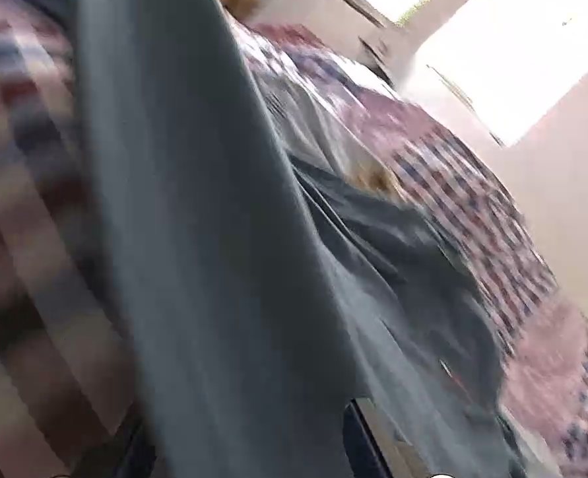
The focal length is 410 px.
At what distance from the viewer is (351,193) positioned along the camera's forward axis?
575 mm

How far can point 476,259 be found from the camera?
962 mm

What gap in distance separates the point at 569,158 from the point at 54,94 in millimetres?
1608

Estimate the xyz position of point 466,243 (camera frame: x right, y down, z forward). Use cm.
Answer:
(44.1, 0.1, 97.2)

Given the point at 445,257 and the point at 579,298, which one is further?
the point at 579,298

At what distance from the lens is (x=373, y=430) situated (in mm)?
95

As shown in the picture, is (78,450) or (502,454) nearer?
(78,450)

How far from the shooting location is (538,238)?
132.5 cm

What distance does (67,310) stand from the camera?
13.9 cm

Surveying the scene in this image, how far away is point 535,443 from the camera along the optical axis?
2.012ft

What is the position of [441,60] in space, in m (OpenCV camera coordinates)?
(0.612, -0.747, 1.482)

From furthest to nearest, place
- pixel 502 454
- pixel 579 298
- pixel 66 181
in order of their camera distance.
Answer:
pixel 579 298 → pixel 502 454 → pixel 66 181

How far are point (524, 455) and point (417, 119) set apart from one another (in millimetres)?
860

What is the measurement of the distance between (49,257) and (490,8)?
184.8cm

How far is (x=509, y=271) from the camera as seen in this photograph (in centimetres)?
98.0

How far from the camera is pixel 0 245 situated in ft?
0.461

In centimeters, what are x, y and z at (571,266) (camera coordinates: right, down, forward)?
(106.2, 5.8, 128.3)

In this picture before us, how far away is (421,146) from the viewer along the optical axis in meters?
1.016

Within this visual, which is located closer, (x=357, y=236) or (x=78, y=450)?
(x=78, y=450)

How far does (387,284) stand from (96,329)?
393 millimetres

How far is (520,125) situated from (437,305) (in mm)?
1194

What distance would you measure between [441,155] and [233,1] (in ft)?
3.468

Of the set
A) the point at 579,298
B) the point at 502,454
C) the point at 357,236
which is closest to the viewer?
the point at 502,454
